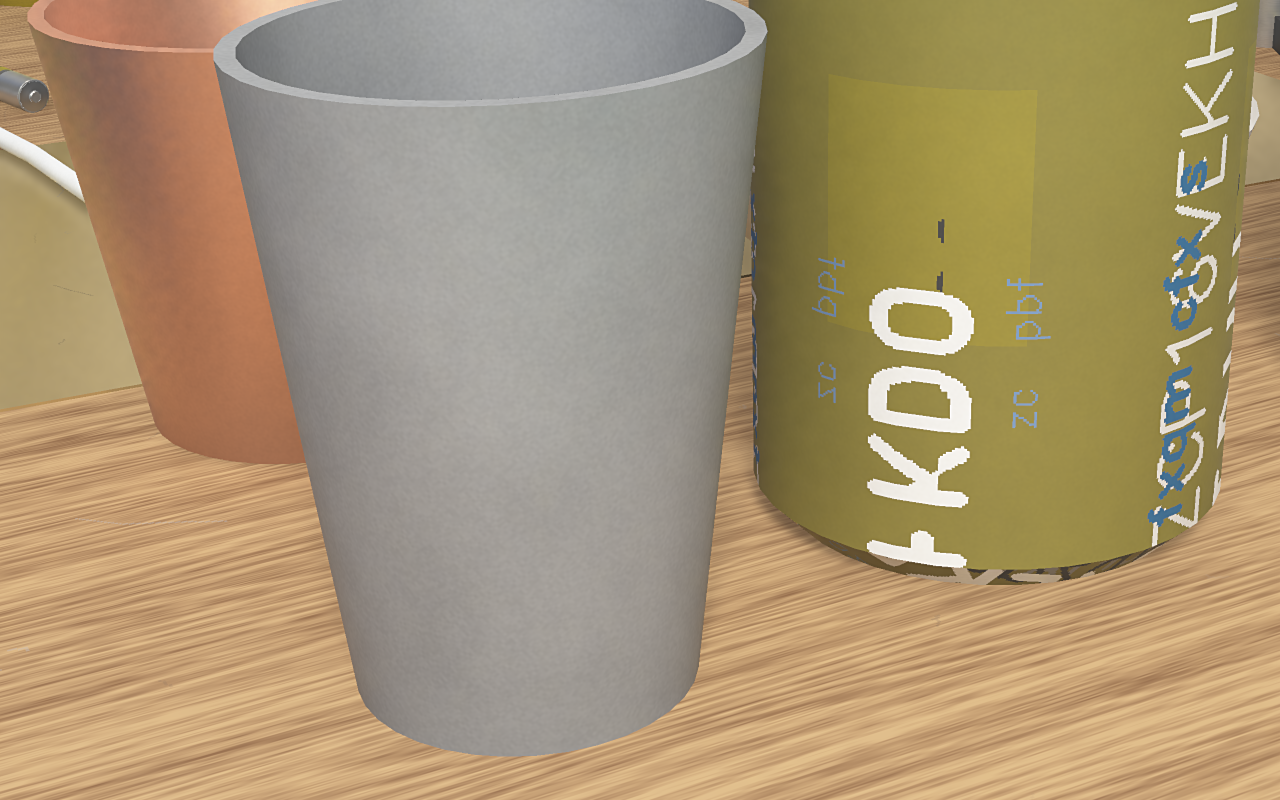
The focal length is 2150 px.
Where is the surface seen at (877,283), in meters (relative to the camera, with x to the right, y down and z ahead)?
(0.038, -0.019, 0.341)

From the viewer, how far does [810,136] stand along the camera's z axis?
0.341m

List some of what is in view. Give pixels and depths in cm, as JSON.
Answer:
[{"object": "cup", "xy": [506, 338], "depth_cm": 28.2}]

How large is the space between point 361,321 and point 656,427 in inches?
1.72

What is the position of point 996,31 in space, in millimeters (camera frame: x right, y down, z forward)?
(53, -55, 318)

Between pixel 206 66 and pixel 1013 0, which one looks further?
pixel 206 66

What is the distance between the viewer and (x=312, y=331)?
0.293 metres

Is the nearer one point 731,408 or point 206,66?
point 206,66

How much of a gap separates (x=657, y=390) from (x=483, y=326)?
0.092 ft

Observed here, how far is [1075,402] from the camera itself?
34.2 cm

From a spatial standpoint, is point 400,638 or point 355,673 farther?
point 355,673

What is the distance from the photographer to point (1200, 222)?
341 mm

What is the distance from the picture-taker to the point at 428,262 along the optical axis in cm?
27.7

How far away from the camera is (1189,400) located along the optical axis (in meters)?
0.353

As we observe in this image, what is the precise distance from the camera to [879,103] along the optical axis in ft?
1.081

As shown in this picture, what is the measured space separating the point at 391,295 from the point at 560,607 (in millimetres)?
53

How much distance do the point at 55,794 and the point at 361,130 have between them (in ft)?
0.364

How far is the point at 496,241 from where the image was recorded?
0.275m
